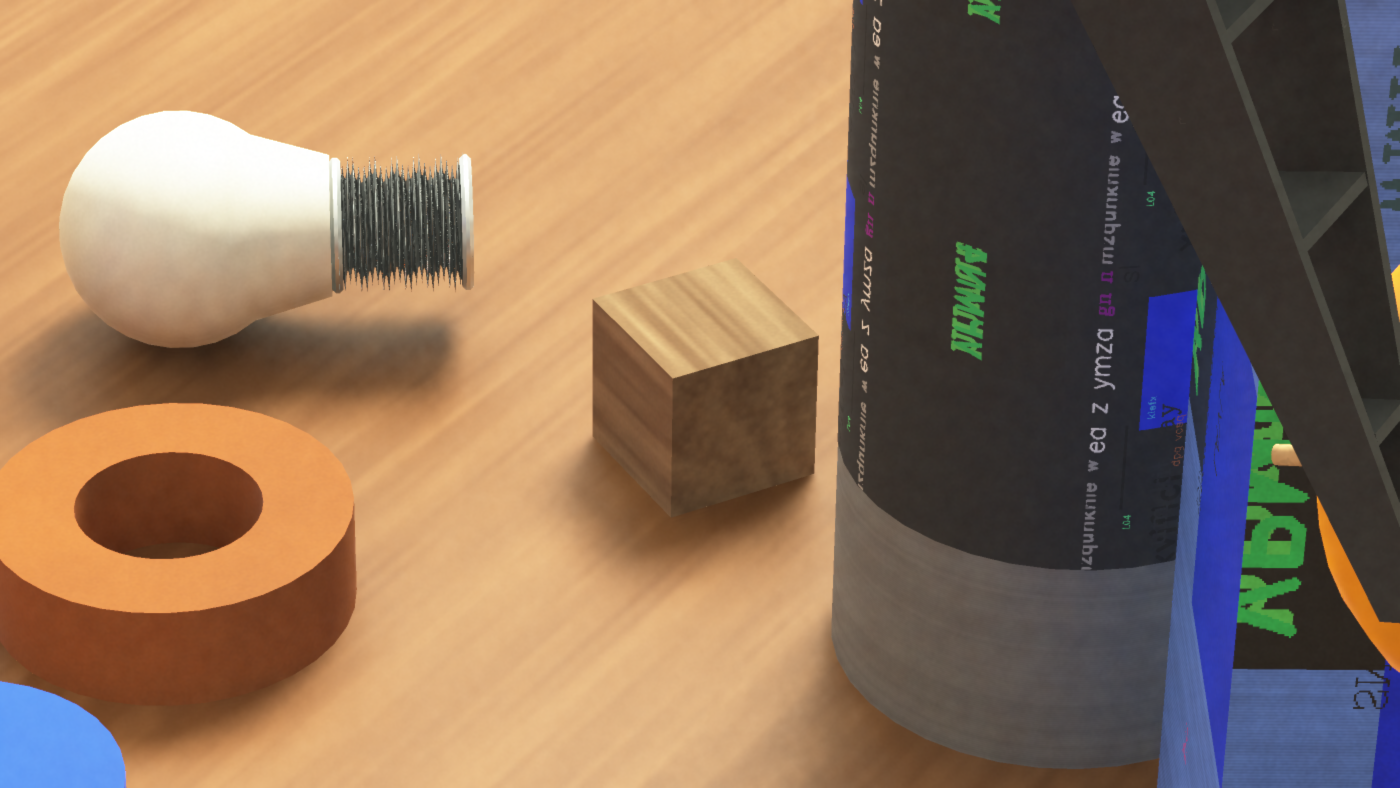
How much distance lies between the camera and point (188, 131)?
0.894 metres

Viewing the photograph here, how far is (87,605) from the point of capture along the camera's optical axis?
81.2cm

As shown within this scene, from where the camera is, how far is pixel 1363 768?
0.712 m

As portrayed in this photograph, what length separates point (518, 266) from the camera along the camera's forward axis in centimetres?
93.8

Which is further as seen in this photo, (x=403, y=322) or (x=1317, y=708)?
(x=403, y=322)

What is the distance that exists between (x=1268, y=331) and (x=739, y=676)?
32.4cm

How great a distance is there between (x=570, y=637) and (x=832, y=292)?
121 mm

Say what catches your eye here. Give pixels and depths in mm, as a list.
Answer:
- block (704, 386): 858 mm

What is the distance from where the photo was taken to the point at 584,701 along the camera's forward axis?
82.4cm

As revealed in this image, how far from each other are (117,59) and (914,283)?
28.0cm

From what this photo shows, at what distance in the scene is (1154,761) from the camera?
812 millimetres

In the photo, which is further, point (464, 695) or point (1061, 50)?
point (464, 695)

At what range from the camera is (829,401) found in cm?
90.1

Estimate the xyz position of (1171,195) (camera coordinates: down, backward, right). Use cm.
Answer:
(-2.0, -50.6, 4.8)

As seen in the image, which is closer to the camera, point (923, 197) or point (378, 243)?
point (923, 197)

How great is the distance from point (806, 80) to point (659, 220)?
0.063 m

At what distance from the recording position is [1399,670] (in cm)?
56.4

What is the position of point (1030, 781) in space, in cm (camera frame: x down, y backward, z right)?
(6.3, -80.7, 5.4)
